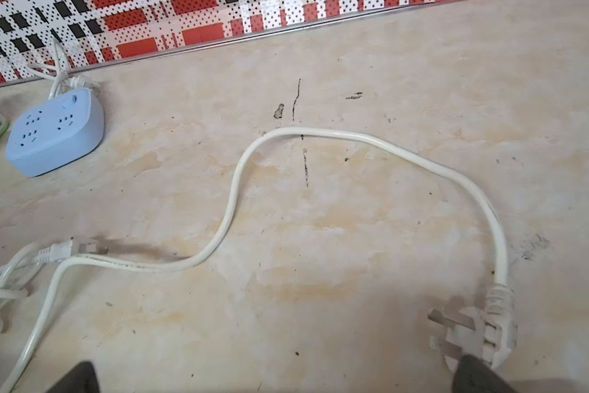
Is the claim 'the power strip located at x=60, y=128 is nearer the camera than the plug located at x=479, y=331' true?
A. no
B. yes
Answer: A
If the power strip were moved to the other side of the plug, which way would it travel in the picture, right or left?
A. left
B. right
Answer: B
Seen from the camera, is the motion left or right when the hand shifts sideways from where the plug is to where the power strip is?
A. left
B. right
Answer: A
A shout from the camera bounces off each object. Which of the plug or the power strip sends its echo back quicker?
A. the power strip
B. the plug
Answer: B
